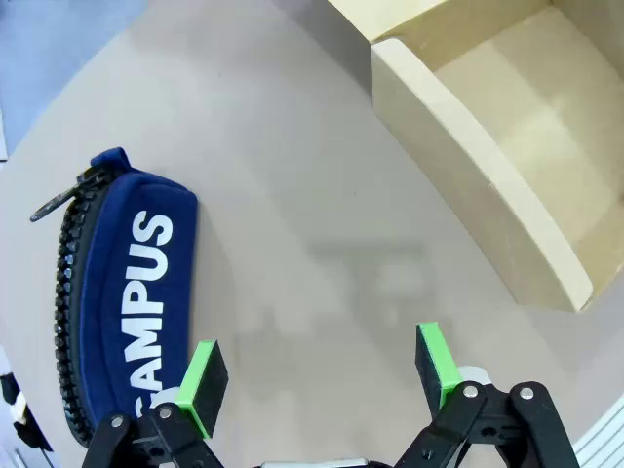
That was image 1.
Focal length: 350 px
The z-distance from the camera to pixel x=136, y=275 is 209 millimeters.
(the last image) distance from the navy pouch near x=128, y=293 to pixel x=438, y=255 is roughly 208 millimeters
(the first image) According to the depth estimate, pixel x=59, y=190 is 291 millimeters from the camera.
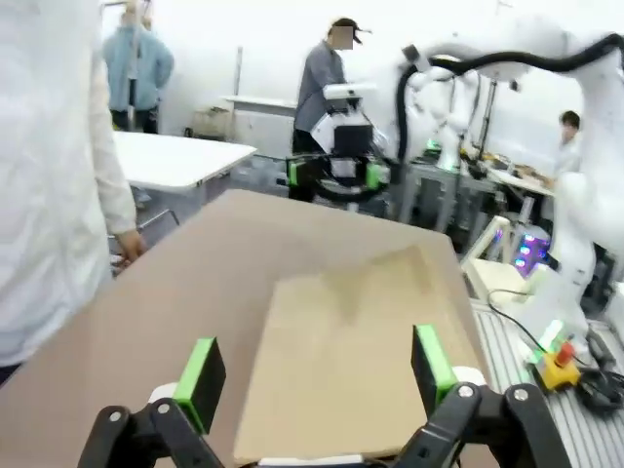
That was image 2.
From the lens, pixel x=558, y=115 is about 2203 millimeters away.
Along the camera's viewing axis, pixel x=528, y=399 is 84 millimeters out.
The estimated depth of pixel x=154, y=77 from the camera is 2100 millimeters.
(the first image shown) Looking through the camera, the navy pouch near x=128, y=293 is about 202 millimeters away.
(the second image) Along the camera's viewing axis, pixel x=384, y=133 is 514 millimeters out.
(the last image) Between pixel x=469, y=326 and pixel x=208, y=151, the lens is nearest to pixel x=469, y=326.
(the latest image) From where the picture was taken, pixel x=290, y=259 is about 649 millimeters away.
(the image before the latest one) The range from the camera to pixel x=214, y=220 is 261 millimeters.
